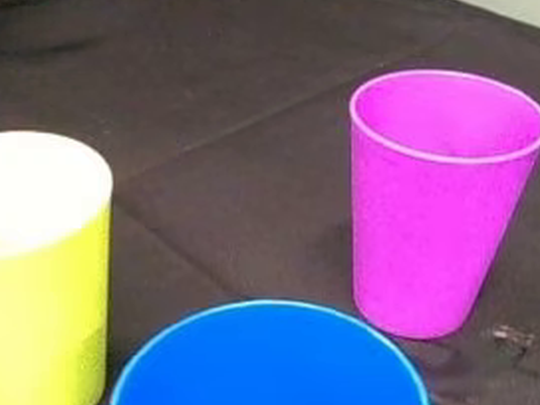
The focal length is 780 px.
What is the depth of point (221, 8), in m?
0.548
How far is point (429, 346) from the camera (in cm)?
28.6
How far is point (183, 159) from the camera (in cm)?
38.8
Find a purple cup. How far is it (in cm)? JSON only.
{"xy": [421, 201], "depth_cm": 24.4}
